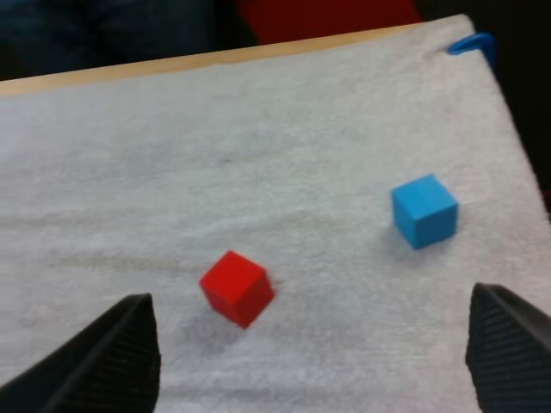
Question: Slicing the image top to bottom at a point between the blue cube at 425,210 and the red cube at 236,287, would the red cube at 236,287 be in the right or left half?
Answer: left

Question: To help someone find the red cube at 236,287, should I tell them to look right of the blue cube at 425,210 in the image?
Answer: no

